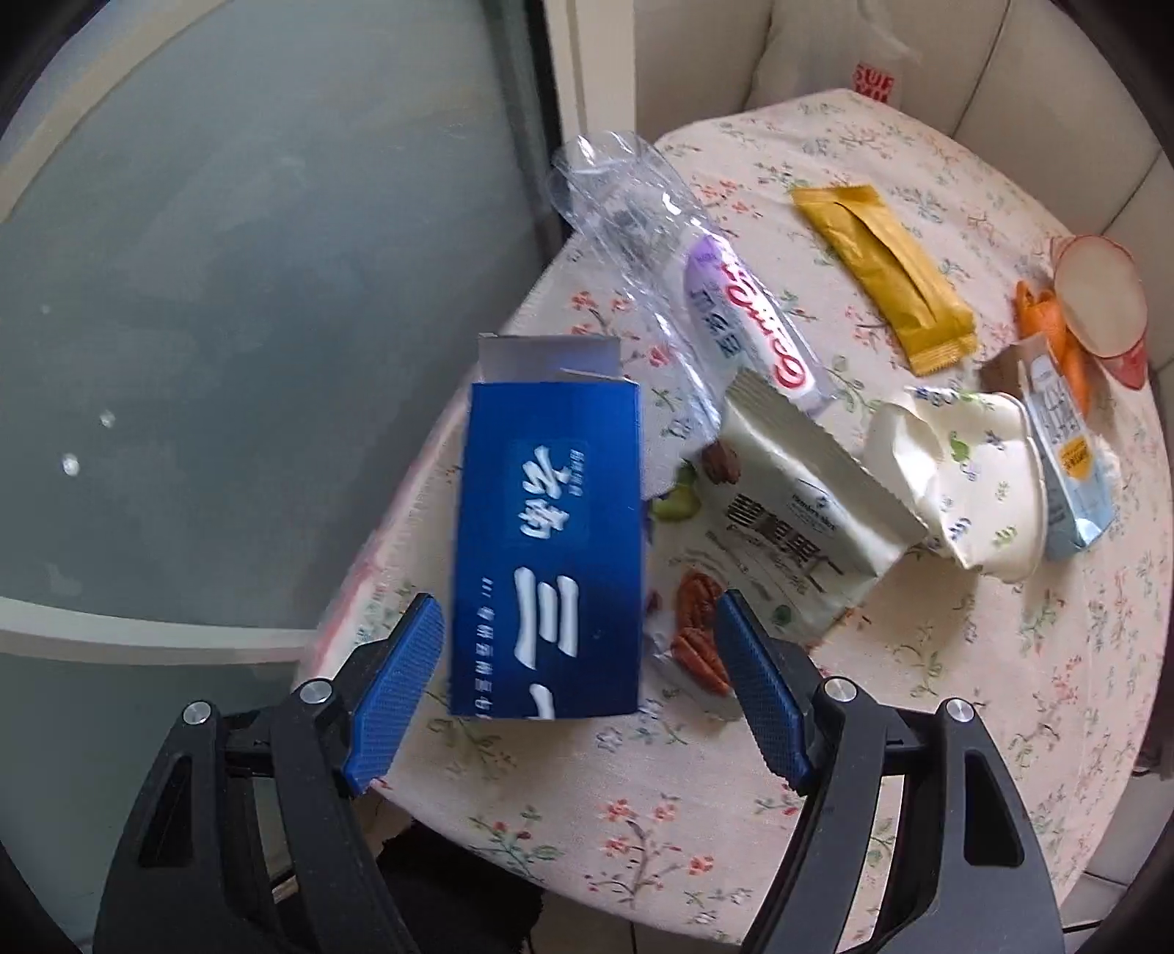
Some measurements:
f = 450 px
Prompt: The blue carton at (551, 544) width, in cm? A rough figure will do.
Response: Roughly 5 cm.

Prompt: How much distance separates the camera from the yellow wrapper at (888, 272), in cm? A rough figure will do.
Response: The yellow wrapper at (888, 272) sits about 18 cm away.

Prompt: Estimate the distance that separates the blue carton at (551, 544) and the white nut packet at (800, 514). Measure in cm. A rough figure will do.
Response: Roughly 7 cm.

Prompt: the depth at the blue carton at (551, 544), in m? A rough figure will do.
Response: Maybe 0.13 m.

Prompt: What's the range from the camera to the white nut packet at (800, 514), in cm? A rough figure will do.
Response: That's 11 cm.

